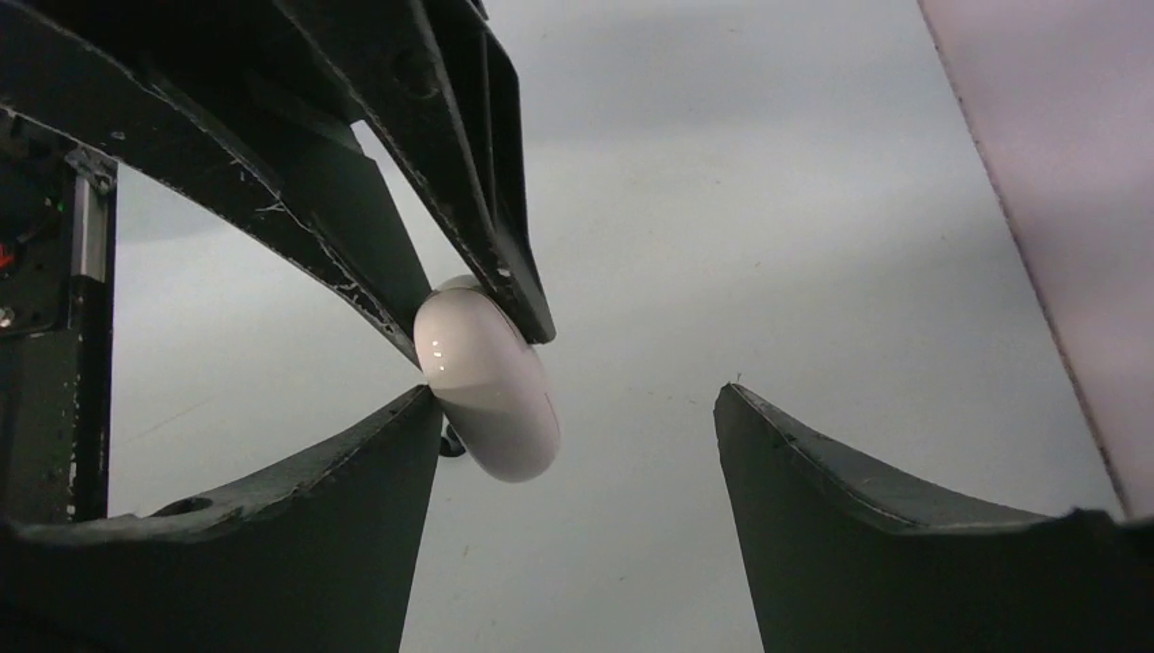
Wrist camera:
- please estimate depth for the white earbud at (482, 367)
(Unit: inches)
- Approximately 5.3 in.
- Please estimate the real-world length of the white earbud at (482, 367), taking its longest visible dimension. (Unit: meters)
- I'd put the white earbud at (482, 367) at 0.053 m.
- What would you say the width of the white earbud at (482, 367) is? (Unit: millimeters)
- About 26 mm.
